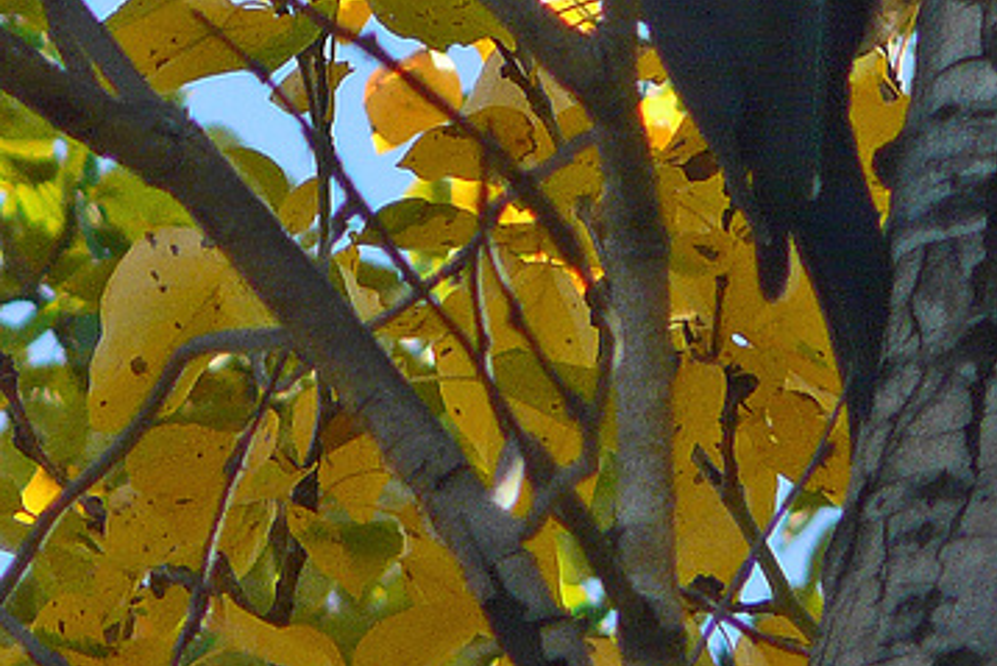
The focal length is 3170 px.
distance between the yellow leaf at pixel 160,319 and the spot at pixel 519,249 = 145 millimetres
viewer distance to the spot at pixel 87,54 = 967 millimetres
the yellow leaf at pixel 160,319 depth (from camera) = 1122 millimetres
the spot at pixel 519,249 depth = 1196 millimetres
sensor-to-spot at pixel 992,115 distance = 1100 millimetres
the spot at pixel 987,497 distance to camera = 978 millimetres
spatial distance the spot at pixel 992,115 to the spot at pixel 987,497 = 163 millimetres
